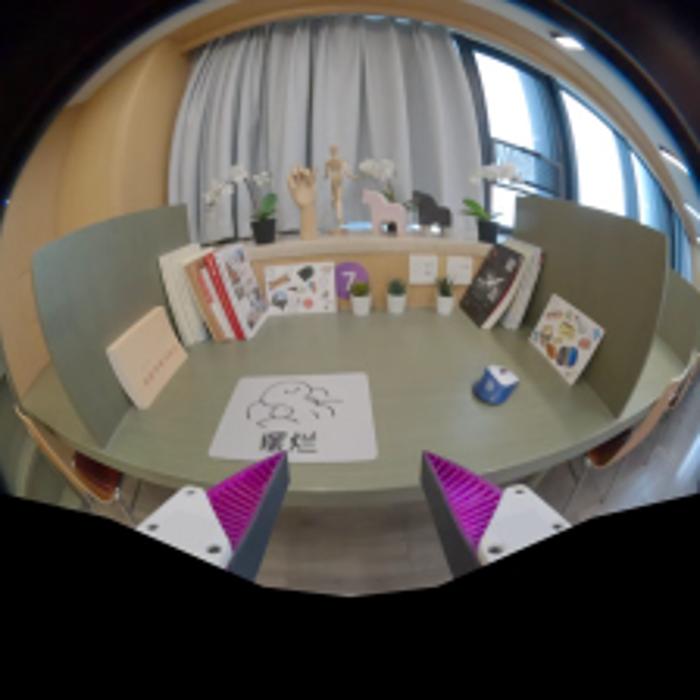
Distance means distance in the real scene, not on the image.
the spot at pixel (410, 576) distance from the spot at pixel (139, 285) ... 47.8 inches.
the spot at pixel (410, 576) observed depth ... 27.5 inches.
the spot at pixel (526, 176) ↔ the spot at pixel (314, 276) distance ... 59.7 inches.
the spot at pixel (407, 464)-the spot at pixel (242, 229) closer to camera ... The spot at pixel (407, 464).
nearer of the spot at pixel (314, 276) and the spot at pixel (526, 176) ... The spot at pixel (314, 276).
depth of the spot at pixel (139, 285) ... 18.7 inches.
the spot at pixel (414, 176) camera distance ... 38.2 inches.
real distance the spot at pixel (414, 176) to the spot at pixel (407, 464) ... 43.4 inches.
